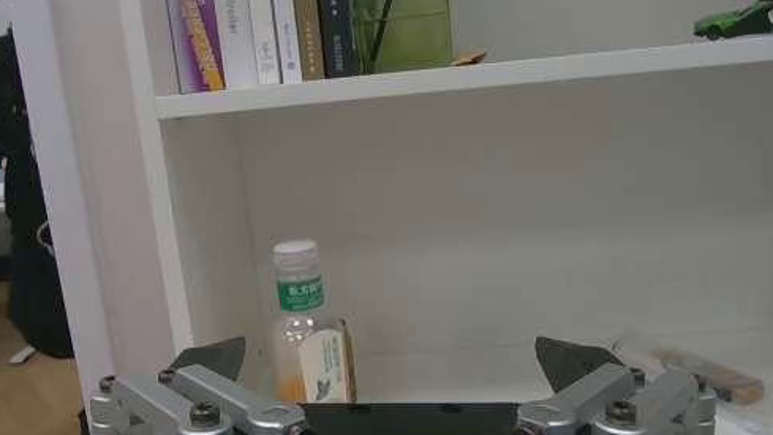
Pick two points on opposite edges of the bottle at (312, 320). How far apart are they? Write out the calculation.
Actual size ≈ 6.1 cm
Edges: (276, 322), (341, 320)
Size in the image = √((341 - 276)² + (322 - 320)²) = 65 px
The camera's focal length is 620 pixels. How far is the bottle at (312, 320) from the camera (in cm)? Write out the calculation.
Depth = focal length · actual size / size in the image = 620 · 6.1 / 65 = 58.2 cm
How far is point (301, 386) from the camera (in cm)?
55.8
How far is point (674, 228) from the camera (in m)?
0.743
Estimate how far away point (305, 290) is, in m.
0.558
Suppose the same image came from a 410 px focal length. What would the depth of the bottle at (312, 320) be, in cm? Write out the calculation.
Depth = focal length · actual size / size in the image = 410 · 6.1 / 65 = 38.5 cm
